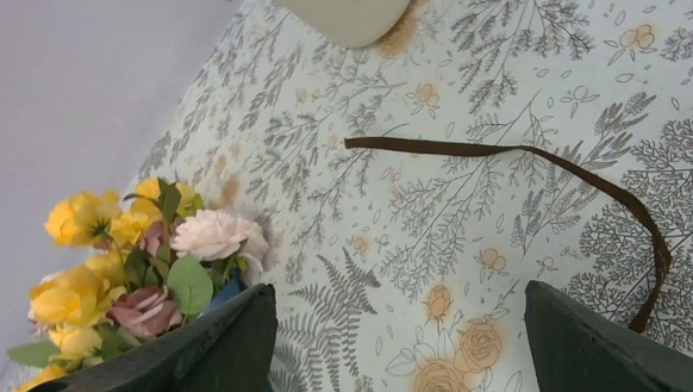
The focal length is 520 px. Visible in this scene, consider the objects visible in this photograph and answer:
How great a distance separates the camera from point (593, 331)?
0.314 feet

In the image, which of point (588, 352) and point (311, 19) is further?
point (311, 19)

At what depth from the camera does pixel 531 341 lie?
137 millimetres

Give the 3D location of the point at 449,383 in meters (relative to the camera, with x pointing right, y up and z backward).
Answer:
(0.061, -0.112, -0.295)

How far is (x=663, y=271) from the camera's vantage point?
0.23 m

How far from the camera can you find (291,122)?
1.540 ft

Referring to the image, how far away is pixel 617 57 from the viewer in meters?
0.27

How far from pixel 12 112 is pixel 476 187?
52.4 centimetres

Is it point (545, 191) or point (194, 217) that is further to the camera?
point (194, 217)

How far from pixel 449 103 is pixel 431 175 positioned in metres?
0.05

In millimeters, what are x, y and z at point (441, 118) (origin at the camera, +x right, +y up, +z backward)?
(65, 52, -349)

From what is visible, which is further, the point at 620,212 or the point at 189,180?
the point at 189,180

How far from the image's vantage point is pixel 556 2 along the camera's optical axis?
30.6cm

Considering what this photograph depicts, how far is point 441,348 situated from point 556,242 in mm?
96

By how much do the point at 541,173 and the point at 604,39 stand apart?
0.267ft

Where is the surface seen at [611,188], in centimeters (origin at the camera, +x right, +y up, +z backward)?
(13.7, 0.4, -25.4)

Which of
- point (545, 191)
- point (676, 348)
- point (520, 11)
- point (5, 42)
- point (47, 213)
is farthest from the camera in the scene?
point (47, 213)

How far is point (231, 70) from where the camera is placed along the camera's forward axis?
568mm

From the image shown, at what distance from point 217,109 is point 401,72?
0.838 feet

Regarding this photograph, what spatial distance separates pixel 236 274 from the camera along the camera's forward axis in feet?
1.44

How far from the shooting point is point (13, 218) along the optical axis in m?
0.68

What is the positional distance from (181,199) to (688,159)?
38.3 cm

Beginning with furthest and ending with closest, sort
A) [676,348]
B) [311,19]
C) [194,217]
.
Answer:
[194,217]
[311,19]
[676,348]
